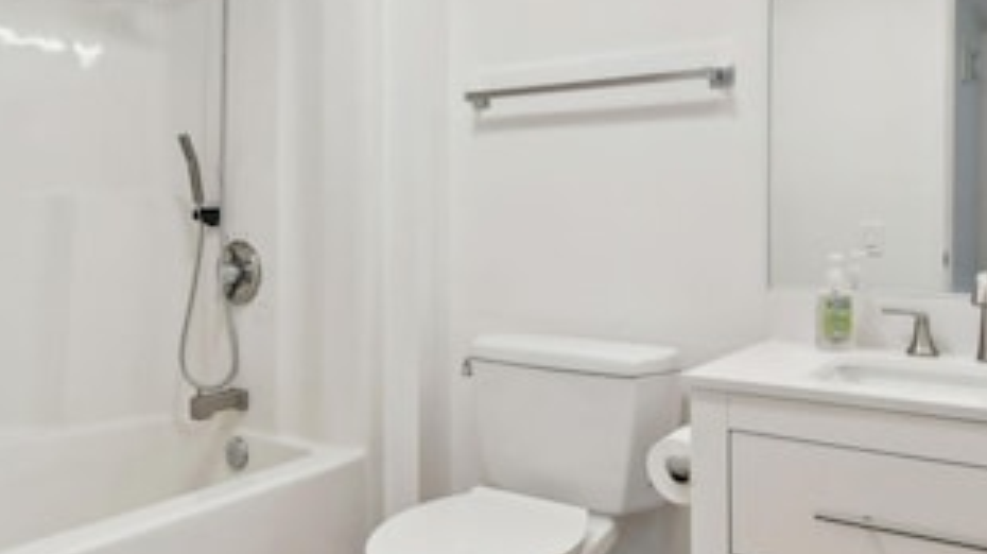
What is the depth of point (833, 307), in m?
1.674
